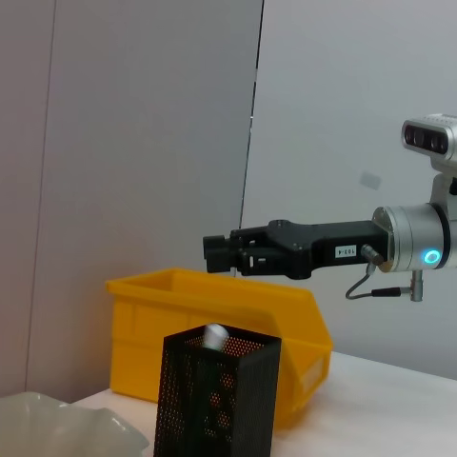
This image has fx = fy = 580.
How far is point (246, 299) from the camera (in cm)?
69.0
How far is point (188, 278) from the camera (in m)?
0.71
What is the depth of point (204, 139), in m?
0.80
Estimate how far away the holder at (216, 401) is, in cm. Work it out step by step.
True span ≈ 9.6 cm
Edge pixels: (159, 387), (275, 398)
Span in pixels = sqrt((275 - 159)^2 + (398 - 387)^2) = 117 px
Depth = focal length * true span / span in pixels = 580 * 9.6 / 117 = 47.6 cm
